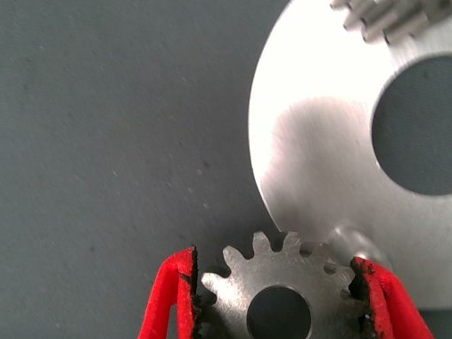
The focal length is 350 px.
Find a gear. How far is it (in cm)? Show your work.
Pixel: (308, 274)
Endpoints: (204, 311), (361, 311)
Apparent size = 361 - 204 = 157 px
True size ≈ 3.6 cm
Depth = focal length * true size / apparent size = 350 * 3.6 / 157 = 8.0 cm
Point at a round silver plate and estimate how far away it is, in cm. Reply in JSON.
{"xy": [321, 80], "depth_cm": 12.5}
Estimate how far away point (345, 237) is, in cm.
13.1
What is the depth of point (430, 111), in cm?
13.1
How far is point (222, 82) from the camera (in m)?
0.131
